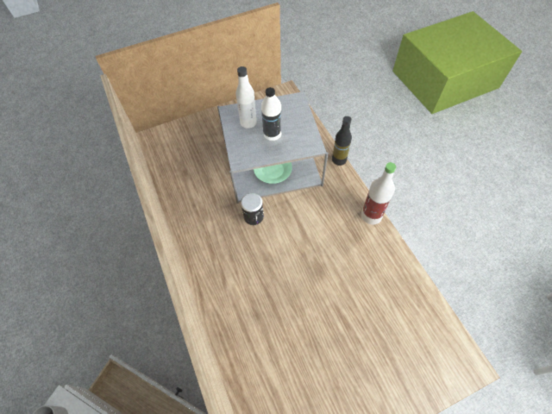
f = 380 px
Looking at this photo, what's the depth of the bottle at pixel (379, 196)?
around 4.0 ft
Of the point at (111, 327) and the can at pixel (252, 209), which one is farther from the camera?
the point at (111, 327)
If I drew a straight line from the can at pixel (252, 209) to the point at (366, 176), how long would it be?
around 3.8 ft
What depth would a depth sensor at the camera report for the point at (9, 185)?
around 7.4 ft
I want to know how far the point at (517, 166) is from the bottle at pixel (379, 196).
around 5.0 ft
